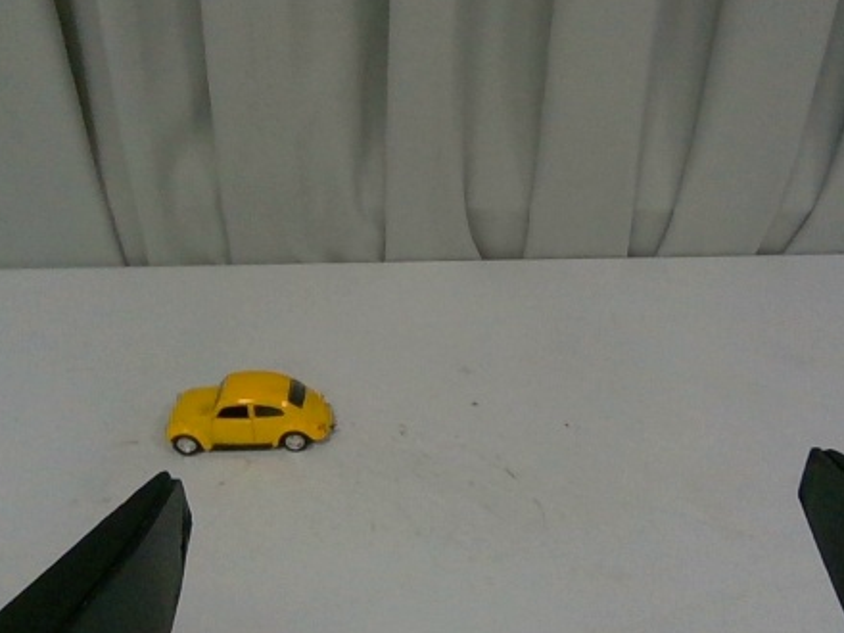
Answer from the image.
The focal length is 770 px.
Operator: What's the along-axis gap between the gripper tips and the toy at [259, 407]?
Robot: 290 mm
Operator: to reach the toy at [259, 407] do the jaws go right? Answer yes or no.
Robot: No
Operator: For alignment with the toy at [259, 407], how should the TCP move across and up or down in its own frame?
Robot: Left 93 mm / down 212 mm
